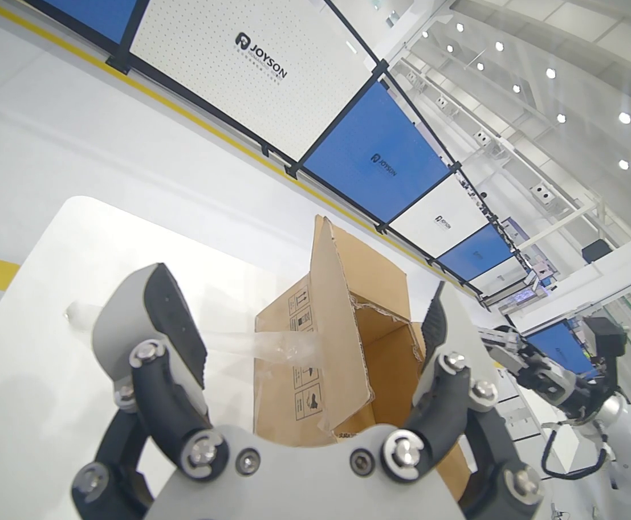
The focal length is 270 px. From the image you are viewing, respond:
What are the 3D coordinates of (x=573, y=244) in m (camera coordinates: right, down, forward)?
(4.967, -0.299, 5.130)

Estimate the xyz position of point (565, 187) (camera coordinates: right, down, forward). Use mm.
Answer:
(5039, -1465, 5397)

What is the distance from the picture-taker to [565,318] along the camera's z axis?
473.6cm

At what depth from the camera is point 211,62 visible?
5.966ft

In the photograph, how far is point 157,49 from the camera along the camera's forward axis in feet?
5.55

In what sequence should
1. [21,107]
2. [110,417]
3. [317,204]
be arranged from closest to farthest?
1. [110,417]
2. [21,107]
3. [317,204]

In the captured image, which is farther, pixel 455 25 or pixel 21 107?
pixel 455 25

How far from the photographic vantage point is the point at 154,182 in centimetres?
136.7

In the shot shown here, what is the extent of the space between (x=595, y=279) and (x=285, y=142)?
218.48 inches

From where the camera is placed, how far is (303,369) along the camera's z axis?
1.182 feet

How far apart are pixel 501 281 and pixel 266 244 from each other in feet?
15.41

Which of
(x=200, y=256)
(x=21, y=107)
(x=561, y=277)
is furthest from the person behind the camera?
(x=561, y=277)

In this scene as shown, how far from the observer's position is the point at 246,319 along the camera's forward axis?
1.654ft

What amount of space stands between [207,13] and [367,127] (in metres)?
1.42

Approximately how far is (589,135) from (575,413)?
7058 millimetres

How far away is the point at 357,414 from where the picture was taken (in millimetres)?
537

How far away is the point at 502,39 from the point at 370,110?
5.02 metres

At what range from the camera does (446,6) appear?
16.928 ft

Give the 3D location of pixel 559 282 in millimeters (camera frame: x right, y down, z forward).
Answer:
(4466, 407, 4898)

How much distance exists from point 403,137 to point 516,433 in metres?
2.98

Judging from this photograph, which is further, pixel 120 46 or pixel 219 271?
pixel 120 46

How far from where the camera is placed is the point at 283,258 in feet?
5.80

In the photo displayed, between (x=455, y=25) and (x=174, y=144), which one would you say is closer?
(x=174, y=144)
